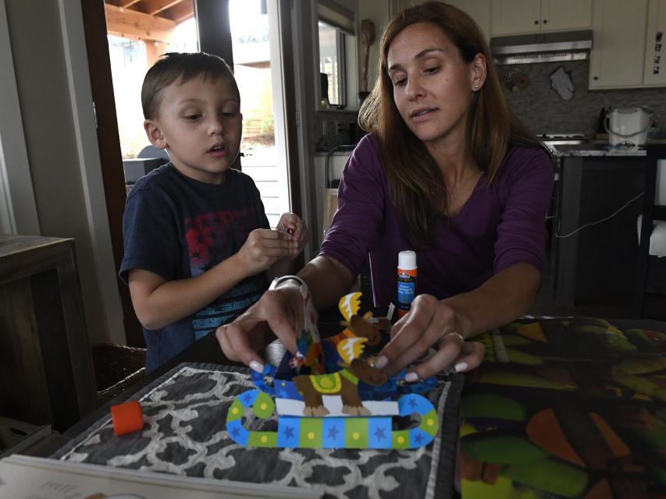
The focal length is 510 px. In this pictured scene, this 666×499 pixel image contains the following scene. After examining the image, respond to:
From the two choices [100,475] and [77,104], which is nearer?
[100,475]

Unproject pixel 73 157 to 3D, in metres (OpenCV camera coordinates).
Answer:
(-0.92, -0.33, 1.83)

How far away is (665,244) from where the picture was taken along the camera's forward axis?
2182 millimetres

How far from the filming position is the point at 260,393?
555 mm

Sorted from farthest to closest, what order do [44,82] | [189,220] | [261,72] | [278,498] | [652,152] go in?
[261,72], [652,152], [44,82], [189,220], [278,498]

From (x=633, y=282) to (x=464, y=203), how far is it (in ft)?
7.10

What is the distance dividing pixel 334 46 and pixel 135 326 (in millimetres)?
3006

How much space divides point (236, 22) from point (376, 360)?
9.23ft

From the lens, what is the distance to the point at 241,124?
1133 mm

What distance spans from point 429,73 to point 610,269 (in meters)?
2.27

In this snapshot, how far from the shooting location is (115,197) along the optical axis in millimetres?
2000

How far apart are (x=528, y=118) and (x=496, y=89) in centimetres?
455

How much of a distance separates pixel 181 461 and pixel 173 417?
0.28ft

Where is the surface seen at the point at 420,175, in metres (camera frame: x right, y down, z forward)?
(0.20, -0.17, 1.15)

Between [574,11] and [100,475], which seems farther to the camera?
[574,11]

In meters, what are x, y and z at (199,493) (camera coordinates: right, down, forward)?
(-0.11, 0.20, 0.43)

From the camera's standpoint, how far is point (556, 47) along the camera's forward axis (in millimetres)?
4649

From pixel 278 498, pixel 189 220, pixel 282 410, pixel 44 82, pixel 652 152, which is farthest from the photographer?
pixel 652 152

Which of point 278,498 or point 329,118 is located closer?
point 278,498

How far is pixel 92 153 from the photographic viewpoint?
1882 mm

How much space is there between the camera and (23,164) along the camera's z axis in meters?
1.63

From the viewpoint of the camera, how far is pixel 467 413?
1.78ft

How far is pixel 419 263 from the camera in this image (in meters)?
1.17
